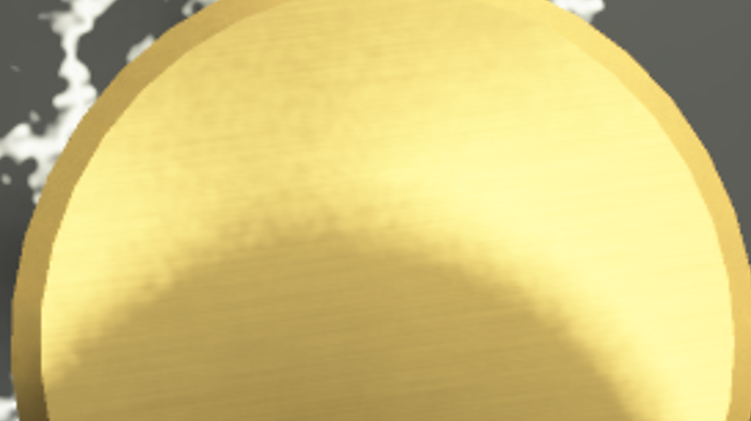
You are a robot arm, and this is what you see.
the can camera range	9.7 centimeters
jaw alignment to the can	0.3 centimeters to the right / 2.6 centimeters up
